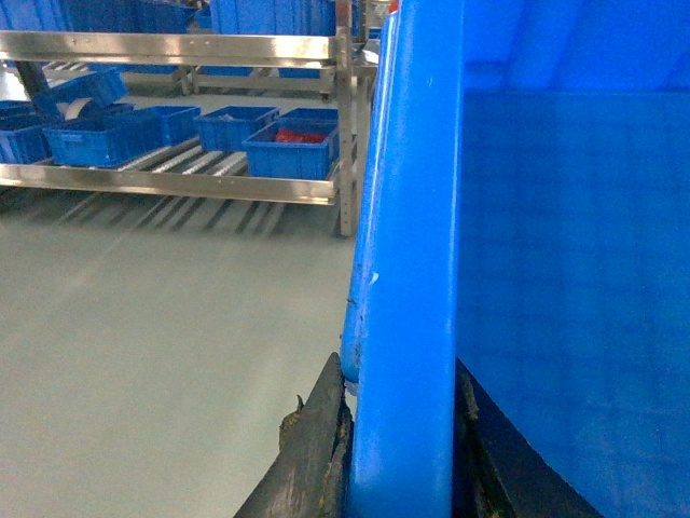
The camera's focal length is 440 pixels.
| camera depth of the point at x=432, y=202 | 8.0cm. |
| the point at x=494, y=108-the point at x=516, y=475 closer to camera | The point at x=516, y=475. |
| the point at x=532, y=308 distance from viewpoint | 23.6cm. |
